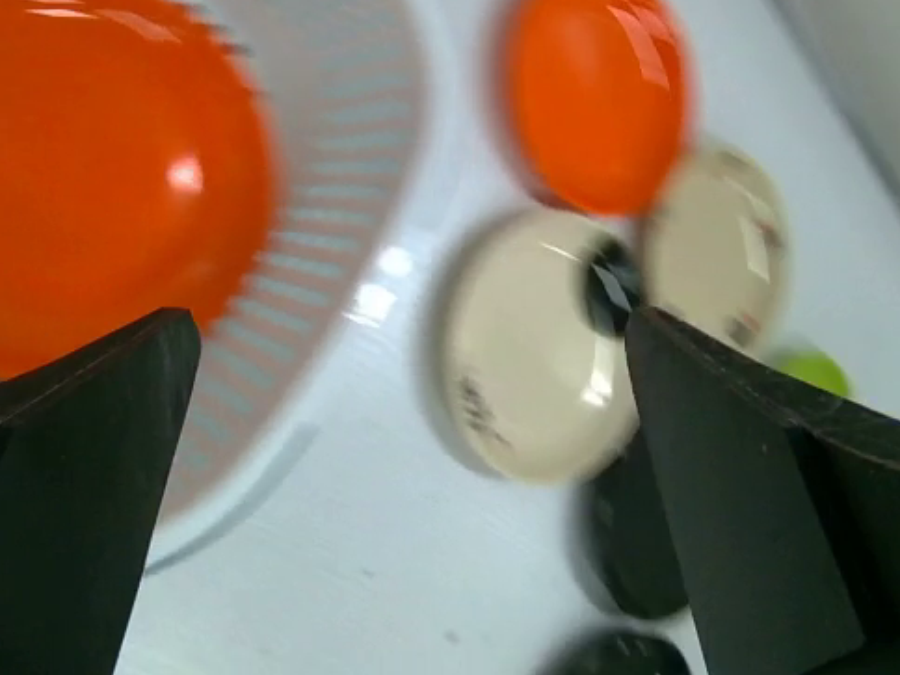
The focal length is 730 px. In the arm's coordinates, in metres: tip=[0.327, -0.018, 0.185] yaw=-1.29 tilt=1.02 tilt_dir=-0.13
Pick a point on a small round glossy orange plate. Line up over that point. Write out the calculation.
Small round glossy orange plate: at (41, 158)
Going straight down, the gripper lands at: (193, 286)
Gap right in the picture ≈ -0.054 m
Gap up in the picture ≈ 0.049 m
Picture right, in the arm's axes = (cos(yaw), sin(yaw)) = (cos(-1.29), sin(-1.29)) = (0.277, -0.961)
Picture up, in the arm's axes = (-sin(yaw), cos(yaw)) = (0.961, 0.277)
Move = gap right × picture right + gap up × picture up = -0.054 × (0.277, -0.961) + 0.049 × (0.961, 0.277) = (0.032, 0.065) m
New position = tip + move = (0.327, -0.018) + (0.032, 0.065) = (0.359, 0.047) m
Distance to move = √(0.032² + 0.065²) = 0.072 m
Already lined up (within 0.02 m)? 0.072 ≥ 0.02, so no
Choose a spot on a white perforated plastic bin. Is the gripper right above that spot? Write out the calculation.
White perforated plastic bin: at (339, 66)
Going straight down, the gripper lands at: (193, 286)
Gap right in the picture ≈ 0.049 m
Gap up in the picture ≈ 0.088 m
Picture right, in the arm's axes = (cos(yaw), sin(yaw)) = (cos(-1.29), sin(-1.29)) = (0.277, -0.961)
Picture up, in the arm's axes = (-sin(yaw), cos(yaw)) = (0.961, 0.277)
Move = gap right × picture right + gap up × picture up = 0.049 × (0.277, -0.961) + 0.088 × (0.961, 0.277) = (0.098, -0.023) m
New position = tip + move = (0.327, -0.018) + (0.098, -0.023) = (0.425, -0.041) m
Distance to move = √(0.098² + (-0.023)²) = 0.101 m
Lined up (within 0.02 m)? 0.101 ≥ 0.02, so no
